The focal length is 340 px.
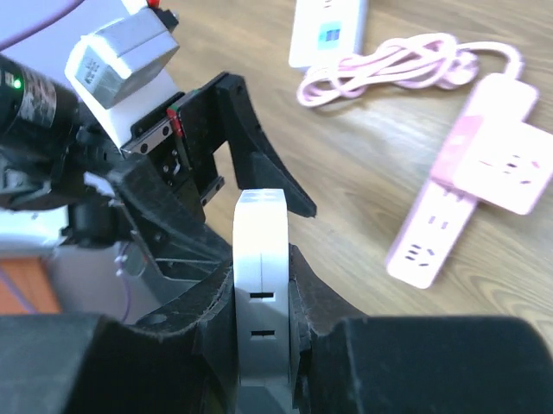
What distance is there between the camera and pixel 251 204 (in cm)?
10.8

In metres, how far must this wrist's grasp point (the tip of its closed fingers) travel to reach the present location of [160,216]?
0.08

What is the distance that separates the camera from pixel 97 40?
15.3cm

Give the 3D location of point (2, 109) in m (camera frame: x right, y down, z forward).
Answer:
(-0.153, -0.055, 0.188)

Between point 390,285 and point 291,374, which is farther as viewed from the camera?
point 390,285

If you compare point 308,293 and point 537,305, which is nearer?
point 308,293

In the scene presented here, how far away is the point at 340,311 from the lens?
8.0 centimetres

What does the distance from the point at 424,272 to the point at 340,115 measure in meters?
0.21

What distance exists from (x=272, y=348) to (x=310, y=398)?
41mm

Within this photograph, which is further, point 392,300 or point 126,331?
point 392,300

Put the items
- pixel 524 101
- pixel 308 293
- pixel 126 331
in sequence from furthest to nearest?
pixel 524 101 > pixel 308 293 > pixel 126 331

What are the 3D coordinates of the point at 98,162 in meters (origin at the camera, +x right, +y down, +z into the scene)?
(-0.130, -0.034, 0.247)

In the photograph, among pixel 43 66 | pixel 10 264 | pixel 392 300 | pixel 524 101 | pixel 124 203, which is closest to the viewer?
pixel 124 203

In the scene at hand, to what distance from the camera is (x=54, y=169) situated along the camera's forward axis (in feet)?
0.82

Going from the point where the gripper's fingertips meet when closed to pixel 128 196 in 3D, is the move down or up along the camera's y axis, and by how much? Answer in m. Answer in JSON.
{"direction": "up", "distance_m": 0.026}

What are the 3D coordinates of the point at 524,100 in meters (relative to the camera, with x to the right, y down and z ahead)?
(0.214, -0.095, 0.293)

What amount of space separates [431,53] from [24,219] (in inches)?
19.91

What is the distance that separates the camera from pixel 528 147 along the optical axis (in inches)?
9.16

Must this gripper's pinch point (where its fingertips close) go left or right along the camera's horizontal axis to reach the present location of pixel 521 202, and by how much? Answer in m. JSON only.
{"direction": "right", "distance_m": 0.172}

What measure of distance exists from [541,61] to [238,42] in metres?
0.38

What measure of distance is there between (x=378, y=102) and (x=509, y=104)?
0.13 m

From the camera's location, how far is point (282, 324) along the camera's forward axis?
4.06 inches

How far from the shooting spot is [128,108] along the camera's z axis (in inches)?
7.73

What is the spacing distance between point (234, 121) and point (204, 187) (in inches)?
2.34

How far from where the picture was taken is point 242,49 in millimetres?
507

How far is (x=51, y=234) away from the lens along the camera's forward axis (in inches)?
17.11

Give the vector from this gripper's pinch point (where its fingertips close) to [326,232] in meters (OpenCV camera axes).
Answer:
(0.063, 0.009, 0.264)
